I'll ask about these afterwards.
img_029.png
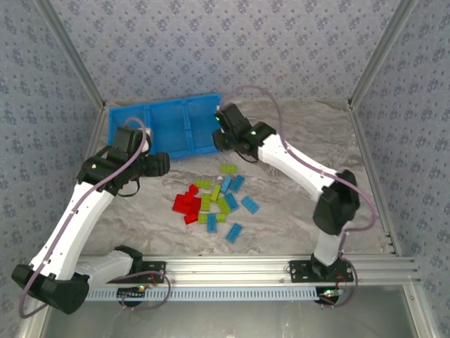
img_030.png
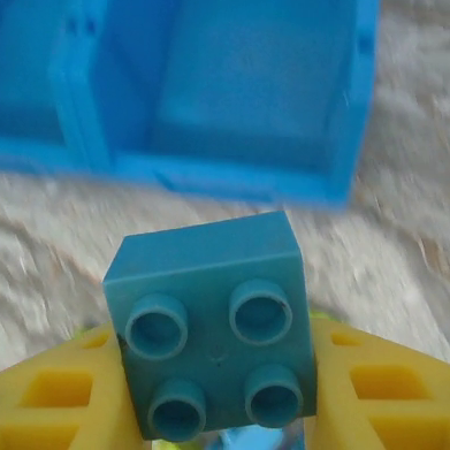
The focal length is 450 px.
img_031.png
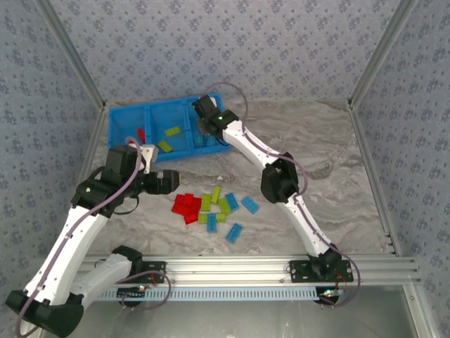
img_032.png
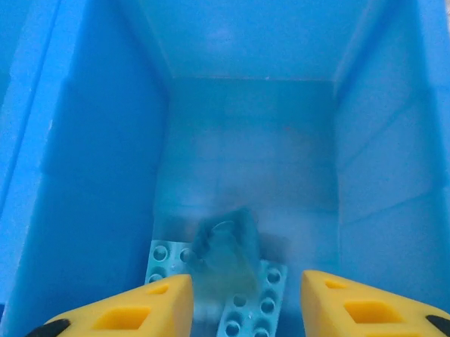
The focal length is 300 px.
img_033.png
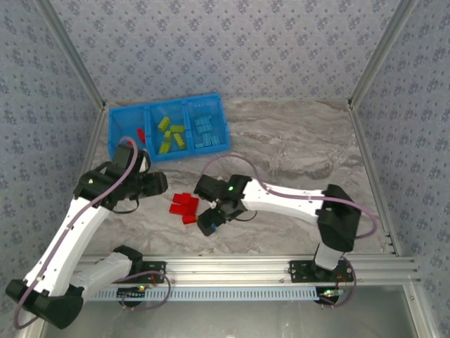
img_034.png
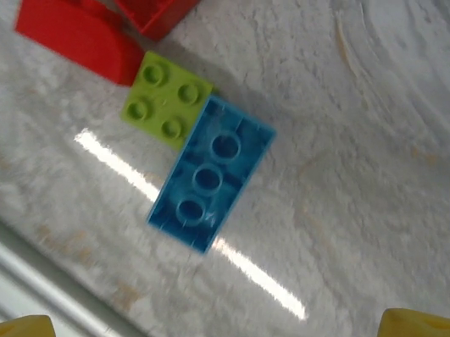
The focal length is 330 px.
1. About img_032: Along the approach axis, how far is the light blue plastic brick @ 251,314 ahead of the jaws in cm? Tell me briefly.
Estimated 4.7 cm.
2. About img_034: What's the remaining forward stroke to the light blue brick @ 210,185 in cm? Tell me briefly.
Close to 6.4 cm.
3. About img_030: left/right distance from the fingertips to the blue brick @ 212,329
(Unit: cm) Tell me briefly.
About 0.2 cm left.
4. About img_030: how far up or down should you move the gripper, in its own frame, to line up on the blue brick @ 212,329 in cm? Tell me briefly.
Just 2.0 cm up.
